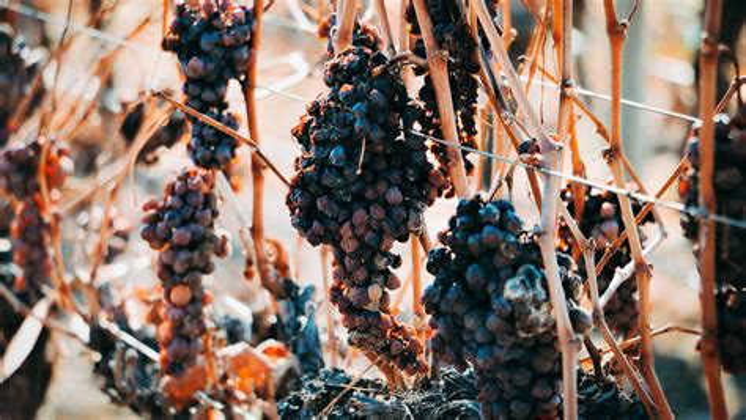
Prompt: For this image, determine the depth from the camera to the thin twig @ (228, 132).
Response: 95 centimeters.

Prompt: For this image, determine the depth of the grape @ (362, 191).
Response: 85 centimeters.

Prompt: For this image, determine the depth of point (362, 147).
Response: 84 centimeters.

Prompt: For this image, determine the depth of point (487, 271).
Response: 80 centimeters.

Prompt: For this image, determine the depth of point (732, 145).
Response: 76 centimeters.

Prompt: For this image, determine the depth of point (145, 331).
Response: 126 centimeters.

